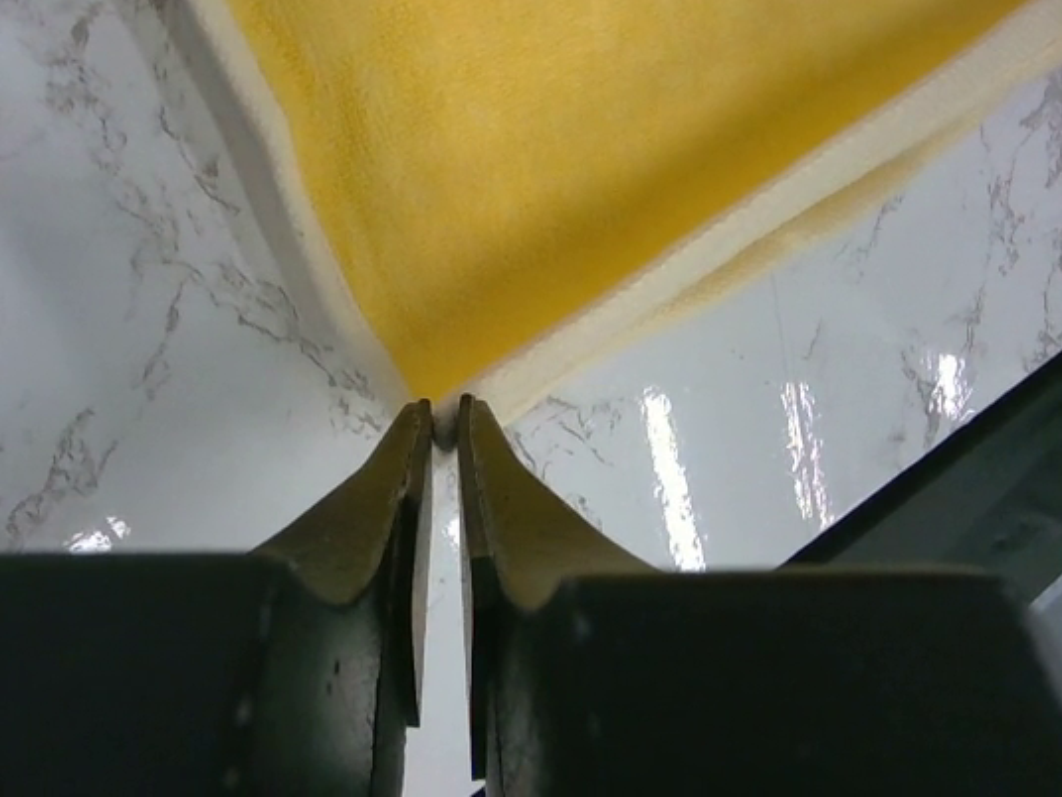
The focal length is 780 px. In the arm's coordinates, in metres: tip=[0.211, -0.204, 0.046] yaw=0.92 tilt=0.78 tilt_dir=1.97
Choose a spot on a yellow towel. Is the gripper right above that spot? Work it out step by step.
Yellow towel: at (547, 82)
Spot straight below the gripper: (374, 373)
Gap right in the image ≈ 0.042 m
Gap up in the image ≈ 0.066 m
Image right, in the arm's axes = (cos(yaw), sin(yaw)) = (cos(0.92), sin(0.92)) = (0.606, 0.796)
Image up, in the arm's axes = (-sin(yaw), cos(yaw)) = (-0.796, 0.606)
Move = gap right × image right + gap up × image up = 0.042 × (0.606, 0.796) + 0.066 × (-0.796, 0.606) = (-0.027, 0.073) m
Goal = tip + move = (0.211, -0.204) + (-0.027, 0.073) = (0.184, -0.131) m
Distance to move = √((-0.027)² + 0.073²) = 0.078 m
Lined up (within 0.02 m)? 0.078 ≥ 0.02, so no
